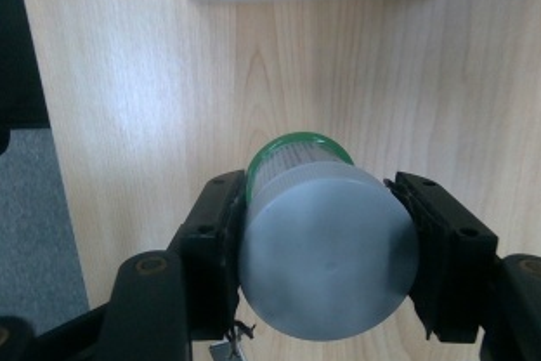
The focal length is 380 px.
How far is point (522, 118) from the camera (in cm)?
24.4
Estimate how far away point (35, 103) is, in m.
0.290
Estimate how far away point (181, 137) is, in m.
0.234
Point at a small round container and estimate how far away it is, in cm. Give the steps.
Pixel: (330, 252)
Opposite edges: (244, 229), (417, 246)
Apparent size = sqrt((417 - 244)**2 + (246 - 229)**2) = 174 px
Real size ~ 3.7 cm
Depth = focal length * real size / apparent size = 380 * 3.7 / 174 = 8.1 cm
